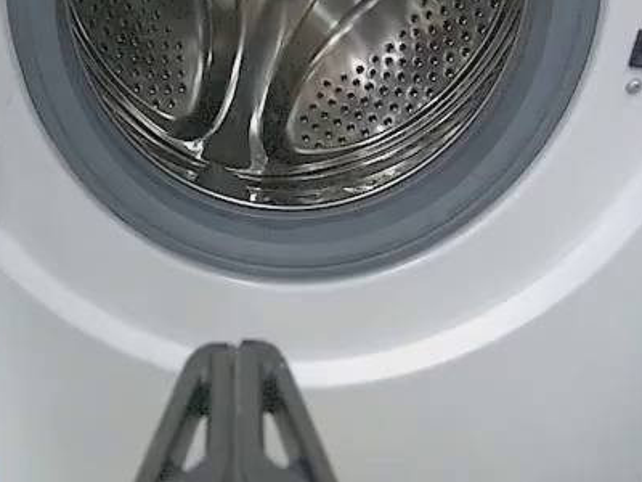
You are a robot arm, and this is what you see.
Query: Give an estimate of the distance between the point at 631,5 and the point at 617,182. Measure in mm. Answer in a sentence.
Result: The real-world distance between the point at 631,5 and the point at 617,182 is approximately 109 millimeters.
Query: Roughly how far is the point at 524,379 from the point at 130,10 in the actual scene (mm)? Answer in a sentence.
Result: Measured point to point, the point at 524,379 and the point at 130,10 are 519 millimeters apart.
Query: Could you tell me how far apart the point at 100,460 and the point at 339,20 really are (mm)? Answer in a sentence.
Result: Taking depth into account, the point at 100,460 and the point at 339,20 are 518 millimeters apart.
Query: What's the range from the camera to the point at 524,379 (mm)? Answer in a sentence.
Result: From the viewpoint of this photo, the point at 524,379 is 572 millimeters away.
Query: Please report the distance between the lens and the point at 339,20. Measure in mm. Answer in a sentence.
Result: The distance between the camera and the point at 339,20 comes out to 856 millimeters.
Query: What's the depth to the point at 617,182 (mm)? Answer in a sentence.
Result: The range from the camera to the point at 617,182 is 524 millimeters.
